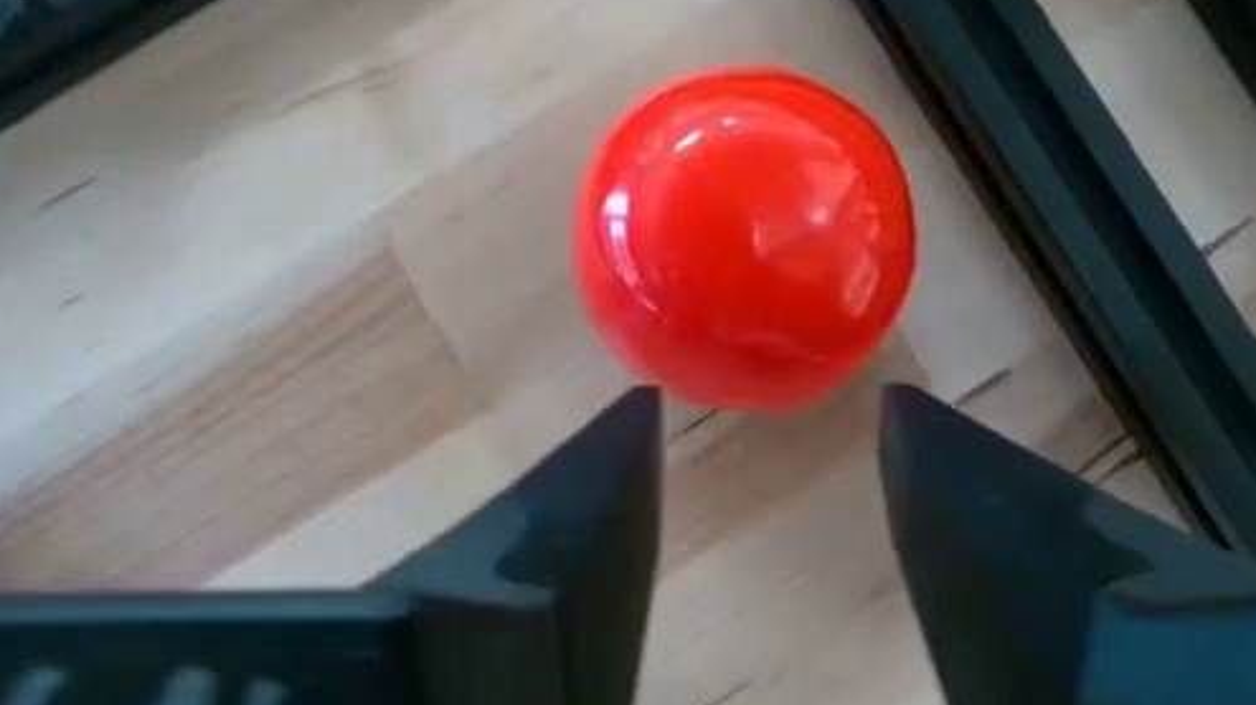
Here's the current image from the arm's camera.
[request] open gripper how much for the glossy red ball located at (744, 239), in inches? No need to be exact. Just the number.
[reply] 2
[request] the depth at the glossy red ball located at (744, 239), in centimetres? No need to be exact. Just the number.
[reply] 12
